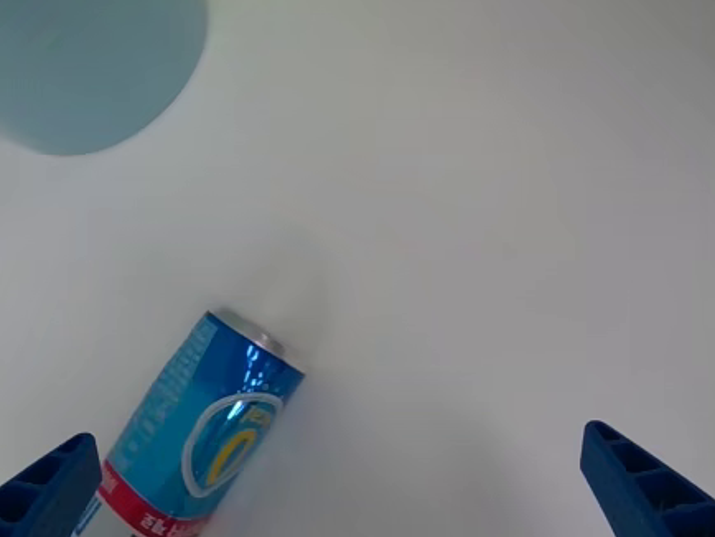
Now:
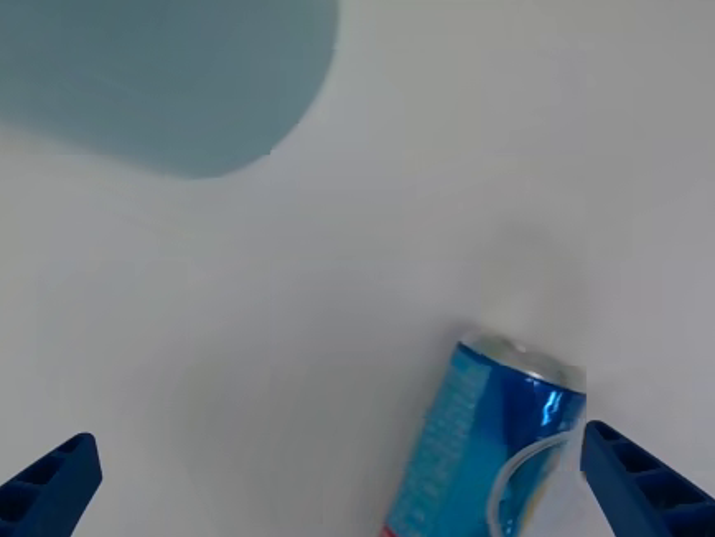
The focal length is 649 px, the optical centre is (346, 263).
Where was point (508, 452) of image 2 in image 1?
[213, 399]
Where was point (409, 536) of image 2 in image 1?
[119, 463]
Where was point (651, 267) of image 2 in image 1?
[380, 286]
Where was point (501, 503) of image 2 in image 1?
[196, 442]
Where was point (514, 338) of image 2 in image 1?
[266, 328]
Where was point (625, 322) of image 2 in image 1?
[351, 326]
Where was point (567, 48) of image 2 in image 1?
[360, 107]
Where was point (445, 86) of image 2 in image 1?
[264, 117]
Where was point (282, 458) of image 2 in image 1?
[50, 405]
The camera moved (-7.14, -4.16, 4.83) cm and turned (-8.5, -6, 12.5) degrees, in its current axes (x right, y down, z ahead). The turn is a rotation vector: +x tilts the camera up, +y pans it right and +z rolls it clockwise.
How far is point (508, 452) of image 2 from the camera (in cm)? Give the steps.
Same point in image 1: (213, 399)
Lens distortion: small
With the camera's turn undone = (213, 399) rotated by (8.5, 6, -12.5) degrees = (305, 318)
Parallax in x = 305 - 508 = -203 px
Pixels from centre = 305 - 346 = -41 px
Depth = (focal length * move right - pixels from centre * move ahead) / parallax = (649 * (-7.14) - (-41) * 4.83) / (-203) = (-4633.86 - (-198.03)) / (-203) = -4435.83 / (-203) = 21.9 cm
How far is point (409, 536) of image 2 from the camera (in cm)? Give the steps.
Same point in image 1: (119, 463)
Lens distortion: small
With the camera's turn undone = (119, 463) rotated by (8.5, 6, -12.5) degrees = (234, 392)
Parallax in x = 234 - 409 = -175 px
Pixels from centre = 234 - 346 = -112 px
Depth = (focal length * move right - pixels from centre * move ahead) / parallax = (649 * (-7.14) - (-112) * 4.83) / (-175) = (-4633.86 - (-540.96)) / (-175) = -4092.9 / (-175) = 23.4 cm
